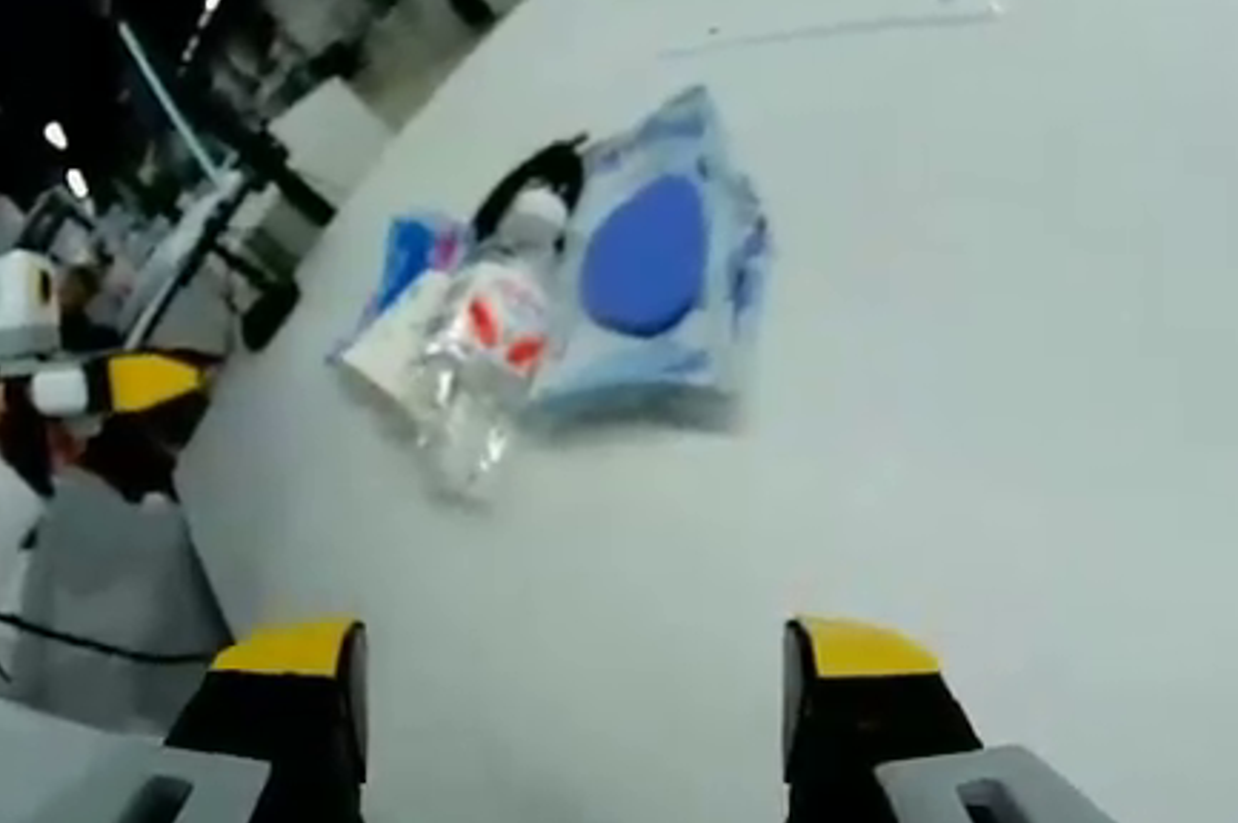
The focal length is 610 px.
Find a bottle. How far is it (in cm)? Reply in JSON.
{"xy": [484, 350], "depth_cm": 29.6}
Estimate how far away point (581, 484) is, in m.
0.269
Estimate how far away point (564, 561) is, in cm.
25.1
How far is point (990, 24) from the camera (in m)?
0.258
